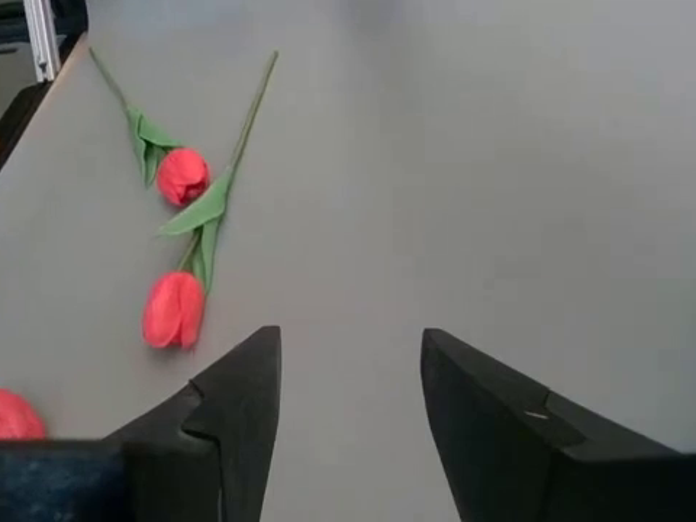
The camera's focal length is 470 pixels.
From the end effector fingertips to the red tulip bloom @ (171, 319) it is 0.17 meters.
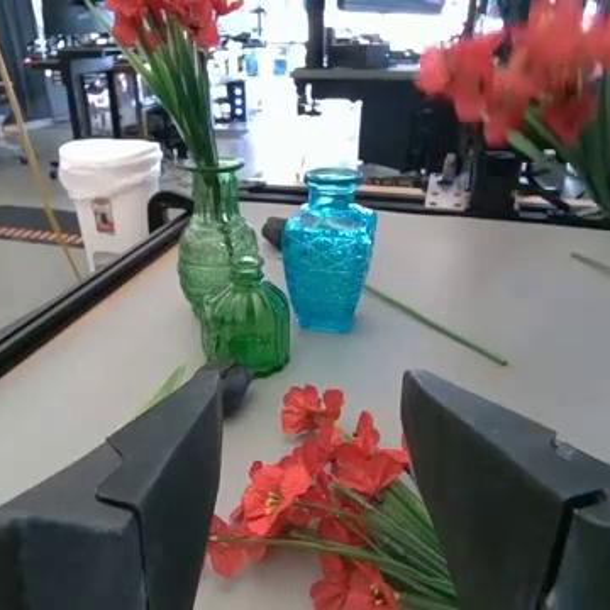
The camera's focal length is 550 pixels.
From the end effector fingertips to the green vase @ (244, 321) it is 0.29 meters.
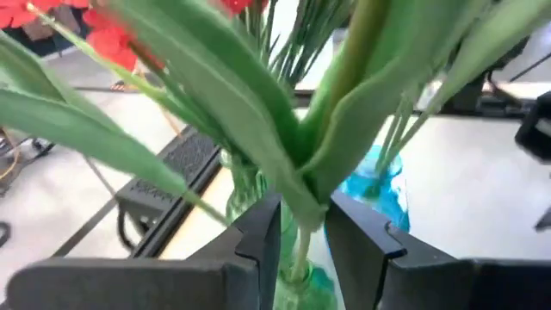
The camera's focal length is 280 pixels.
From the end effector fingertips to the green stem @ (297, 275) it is 0.12 meters.
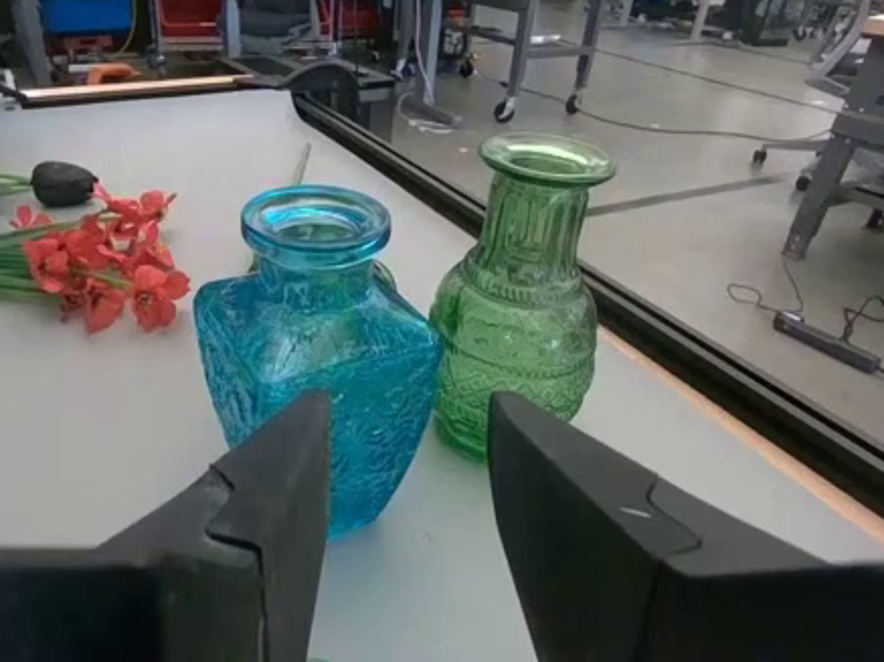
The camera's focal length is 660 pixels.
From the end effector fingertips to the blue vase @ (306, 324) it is 0.09 meters.
